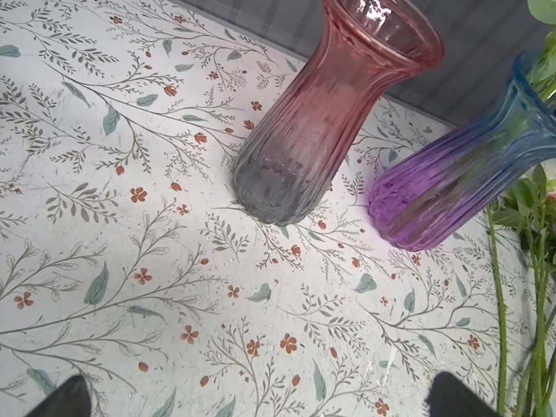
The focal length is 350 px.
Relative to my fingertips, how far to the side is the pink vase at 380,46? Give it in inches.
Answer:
right: 3.1
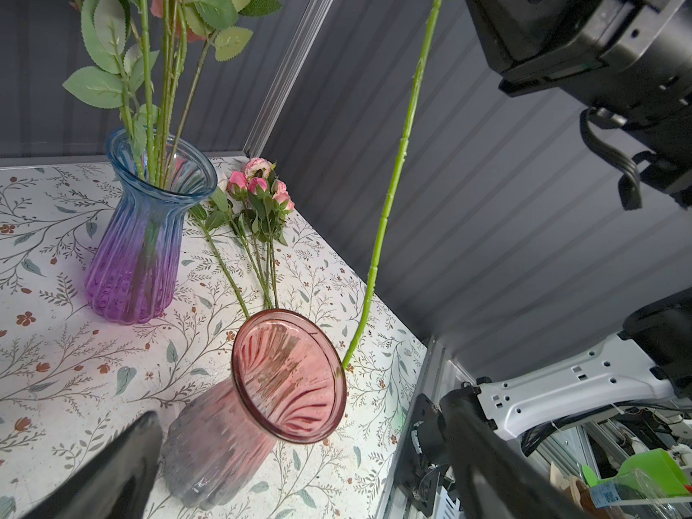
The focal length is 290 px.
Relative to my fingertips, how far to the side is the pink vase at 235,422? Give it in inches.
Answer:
left: 2.1
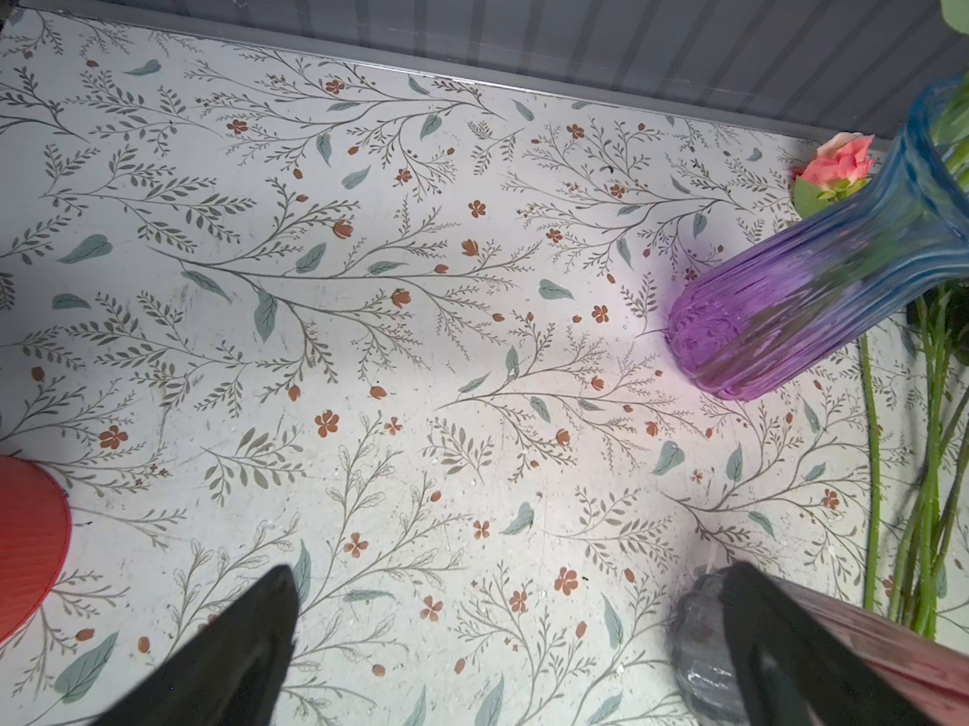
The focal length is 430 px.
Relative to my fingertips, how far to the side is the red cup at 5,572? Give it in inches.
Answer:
left: 9.9
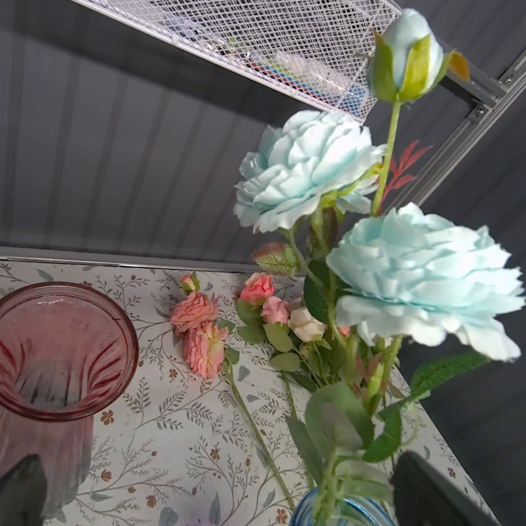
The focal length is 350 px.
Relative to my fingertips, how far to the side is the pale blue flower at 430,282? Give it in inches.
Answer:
right: 3.0
